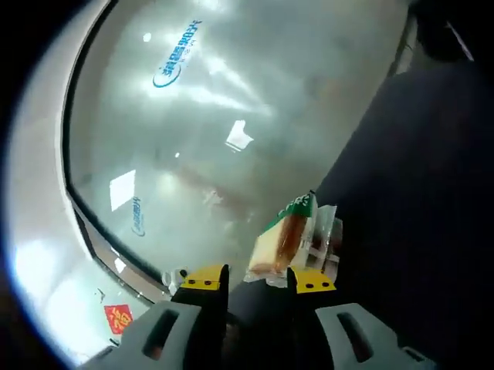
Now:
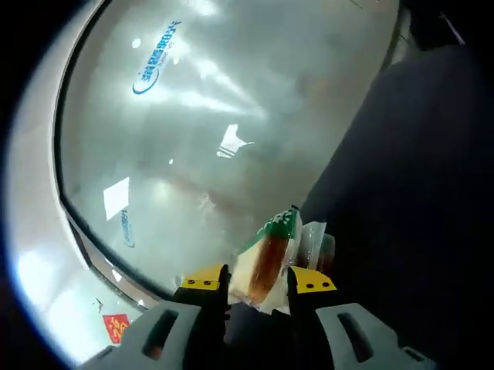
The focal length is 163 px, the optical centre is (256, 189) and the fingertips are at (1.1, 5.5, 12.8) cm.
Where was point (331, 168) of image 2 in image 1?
[335, 170]
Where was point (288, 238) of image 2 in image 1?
[306, 217]
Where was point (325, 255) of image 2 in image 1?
[334, 237]
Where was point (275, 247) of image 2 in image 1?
[296, 224]
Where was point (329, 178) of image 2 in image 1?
[333, 180]
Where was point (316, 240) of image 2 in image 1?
[328, 221]
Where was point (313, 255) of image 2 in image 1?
[325, 236]
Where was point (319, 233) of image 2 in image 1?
[331, 216]
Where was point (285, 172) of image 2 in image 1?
[292, 170]
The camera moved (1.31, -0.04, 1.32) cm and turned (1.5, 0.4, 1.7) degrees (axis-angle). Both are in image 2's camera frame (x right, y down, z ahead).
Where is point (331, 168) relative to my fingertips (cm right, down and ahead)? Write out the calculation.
Match in image 1: (335, 170)
Lens distortion: small
Corrected for the turn = (335, 170) rotated by (-1.5, -0.4, -1.7) degrees = (333, 172)
Shift in y = 172 - 168 = 4 px, too small to triangulate
Depth ≈ 31.3 cm
Right of the camera ≈ 15.7 cm
Down from the camera ≈ -4.3 cm
From the fingertips = (right, down, depth) - fingertips = (15.7, -4.3, 31.3) - (1.1, 5.5, 12.8) = (14.6, -9.8, 18.5) cm
Would closing now pinch that exact spot? no
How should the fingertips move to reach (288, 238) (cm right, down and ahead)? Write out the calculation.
Match in image 1: (306, 217)
Lens distortion: too large to triangulate
Depth ≈ 14.2 cm
Right of the camera ≈ 2.9 cm
Down from the camera ≈ 4.5 cm
From the fingertips = (right, down, depth) - fingertips = (2.9, 4.5, 14.2) - (1.1, 5.5, 12.8) = (1.8, -1.0, 1.4) cm
Would closing now pinch that exact spot? maybe
